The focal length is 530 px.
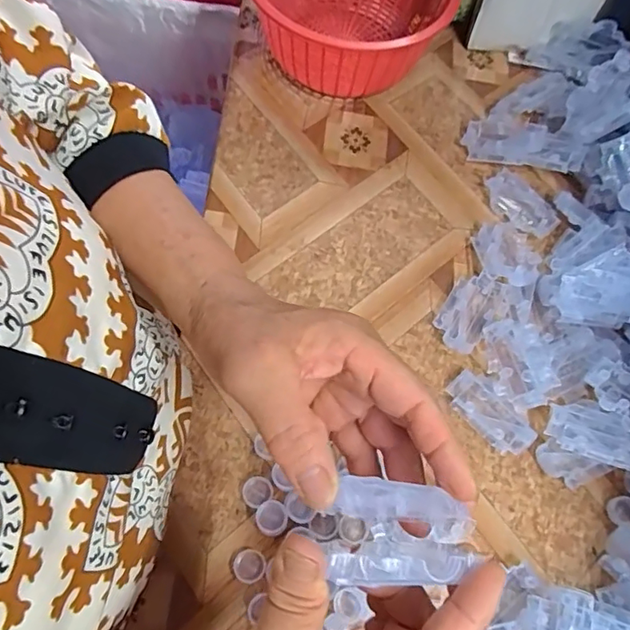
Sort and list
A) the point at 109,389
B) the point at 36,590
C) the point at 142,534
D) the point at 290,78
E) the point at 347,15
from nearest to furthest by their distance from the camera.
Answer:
the point at 36,590
the point at 109,389
the point at 142,534
the point at 290,78
the point at 347,15

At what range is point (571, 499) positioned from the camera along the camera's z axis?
0.366 metres

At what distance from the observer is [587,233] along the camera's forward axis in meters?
0.435

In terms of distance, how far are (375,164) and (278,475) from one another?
288 millimetres

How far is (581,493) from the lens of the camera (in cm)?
36.8

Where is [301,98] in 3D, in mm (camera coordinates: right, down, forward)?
(-12, -199, 515)

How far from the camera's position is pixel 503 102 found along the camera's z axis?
0.514m

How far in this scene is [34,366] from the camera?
208 millimetres

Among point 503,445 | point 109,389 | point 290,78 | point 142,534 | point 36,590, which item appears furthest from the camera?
point 290,78

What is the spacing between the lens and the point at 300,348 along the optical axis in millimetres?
235

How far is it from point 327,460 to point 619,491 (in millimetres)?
273

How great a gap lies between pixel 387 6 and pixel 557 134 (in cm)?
22.2

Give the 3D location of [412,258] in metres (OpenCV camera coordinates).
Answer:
(0.082, -0.046, 0.447)

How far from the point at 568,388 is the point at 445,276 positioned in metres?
0.129

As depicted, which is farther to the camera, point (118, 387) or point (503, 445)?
point (503, 445)

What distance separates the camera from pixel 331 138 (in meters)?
0.497

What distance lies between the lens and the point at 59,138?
1.027 feet

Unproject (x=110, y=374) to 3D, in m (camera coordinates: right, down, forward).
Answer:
(-0.097, 0.029, 0.250)

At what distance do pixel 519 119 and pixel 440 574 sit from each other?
0.421 metres

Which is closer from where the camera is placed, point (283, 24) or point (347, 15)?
point (283, 24)

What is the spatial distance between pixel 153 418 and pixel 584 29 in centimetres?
52.4

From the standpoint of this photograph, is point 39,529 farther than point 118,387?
No

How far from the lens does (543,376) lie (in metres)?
0.382
